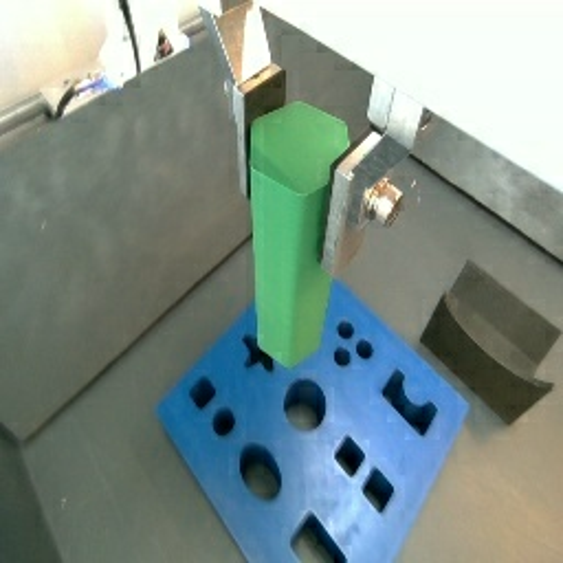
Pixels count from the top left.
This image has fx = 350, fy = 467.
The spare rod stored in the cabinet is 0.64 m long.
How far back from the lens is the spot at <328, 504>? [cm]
31.2 centimeters
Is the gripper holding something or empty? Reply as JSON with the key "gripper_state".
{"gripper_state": "holding something"}
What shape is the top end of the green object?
A hexagon
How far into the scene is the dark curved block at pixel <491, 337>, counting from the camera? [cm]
44.7 centimeters
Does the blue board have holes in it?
Yes, the blue board has several holes in it.
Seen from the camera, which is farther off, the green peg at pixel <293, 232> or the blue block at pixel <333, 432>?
the blue block
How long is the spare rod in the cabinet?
The spare rod is 0.64 m long.
